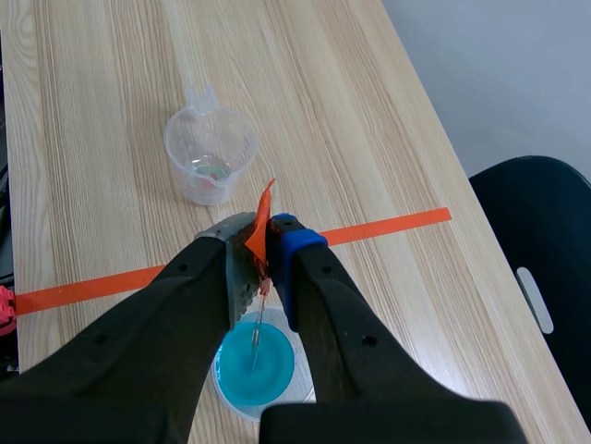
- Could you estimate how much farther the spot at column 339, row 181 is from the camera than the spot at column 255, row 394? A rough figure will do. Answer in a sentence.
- I'd say 0.14 meters.
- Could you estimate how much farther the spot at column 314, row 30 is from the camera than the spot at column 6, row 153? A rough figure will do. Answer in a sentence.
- I'd say 0.16 meters.
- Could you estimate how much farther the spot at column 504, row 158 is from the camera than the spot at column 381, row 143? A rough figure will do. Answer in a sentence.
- I'd say 0.55 meters.
